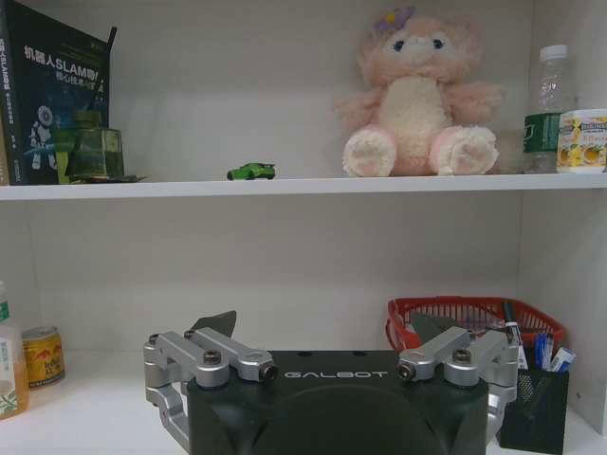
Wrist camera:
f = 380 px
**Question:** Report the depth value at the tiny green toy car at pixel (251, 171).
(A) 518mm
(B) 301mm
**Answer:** (A) 518mm

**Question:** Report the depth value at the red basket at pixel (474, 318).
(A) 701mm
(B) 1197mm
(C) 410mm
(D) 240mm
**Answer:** (A) 701mm

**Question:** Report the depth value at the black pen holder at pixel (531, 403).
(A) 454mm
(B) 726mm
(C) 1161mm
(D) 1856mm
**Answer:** (A) 454mm

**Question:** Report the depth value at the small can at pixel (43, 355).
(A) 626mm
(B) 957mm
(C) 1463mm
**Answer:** (A) 626mm

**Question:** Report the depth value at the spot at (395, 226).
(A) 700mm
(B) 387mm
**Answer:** (A) 700mm

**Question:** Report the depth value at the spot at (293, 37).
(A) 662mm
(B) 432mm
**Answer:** (A) 662mm

